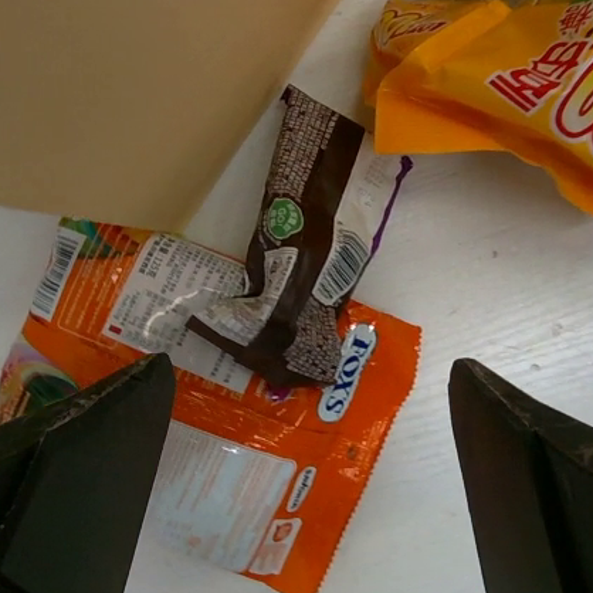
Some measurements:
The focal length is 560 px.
Q: Where does the orange packet seen at <247, 471> sit, left or right, with respect to the gripper?
A: Left
Q: What advance is still needed to bring the fingertips level with the orange packet seen at <247, 471> (cm)? Roughly is fine.
A: 1 centimeter
Q: How far past the fingertips, in the pointing direction, is the dark brown packet seen at <312, 230> (cm)? Roughly is fine.
A: 7 centimeters
